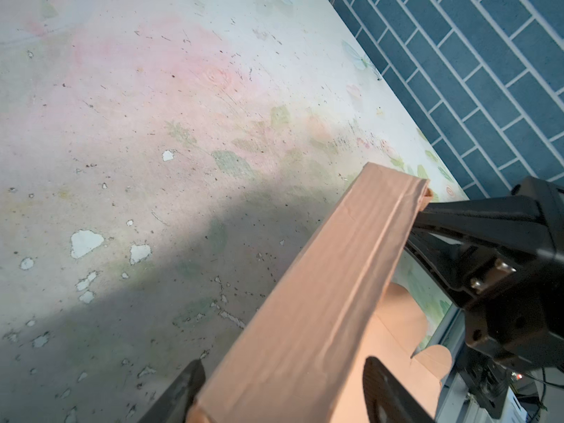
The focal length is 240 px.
**In this picture, how far from the camera is the spot at [505, 335]? A rough figure will do.**
5 inches

**Which of the spot at [158, 246] or the spot at [265, 354] is the shorter distance from the camera?**
the spot at [265, 354]

**How much more distant than the spot at [108, 229] is the spot at [403, 152]? A rough figure will do.**
11 inches

**Estimate the extra distance from the camera to the spot at [178, 333] compared with the spot at [279, 396]. A rough figure will do.**
4 inches

**I'm wondering how far the spot at [505, 335] is from the spot at [265, 354]. A rough figure will do.**
6 inches

**So how far is the spot at [279, 396] from the spot at [403, 152]? A rough figure will do.**
19 inches

**Give me the direct distance from the spot at [178, 333] to the spot at [108, 229]. A rough figure will do.**
4 inches

